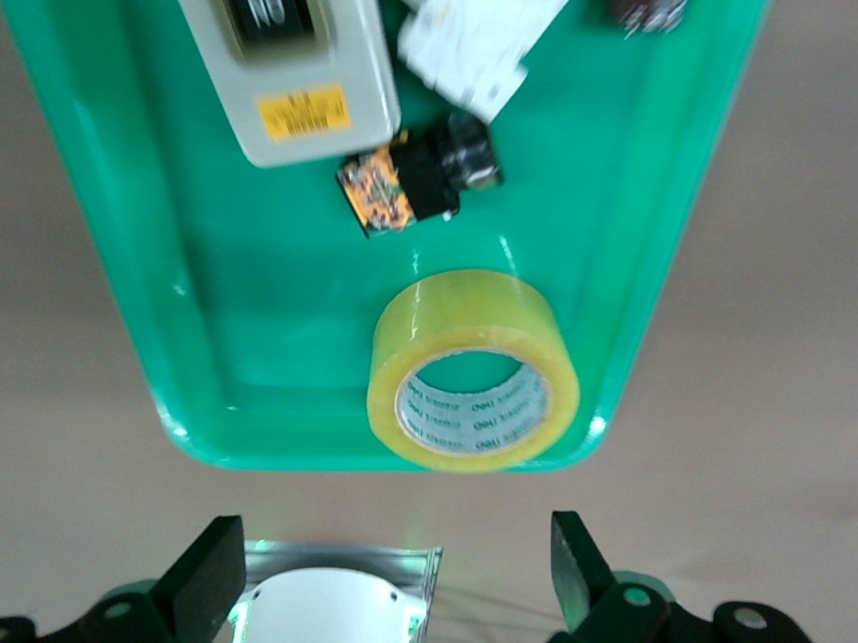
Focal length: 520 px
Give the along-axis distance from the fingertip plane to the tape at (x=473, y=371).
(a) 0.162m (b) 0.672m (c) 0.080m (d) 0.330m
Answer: a
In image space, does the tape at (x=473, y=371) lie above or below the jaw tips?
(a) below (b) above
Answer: b
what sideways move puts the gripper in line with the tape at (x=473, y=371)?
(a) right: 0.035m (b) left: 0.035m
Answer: a
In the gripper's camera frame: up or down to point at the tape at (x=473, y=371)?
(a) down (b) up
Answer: b
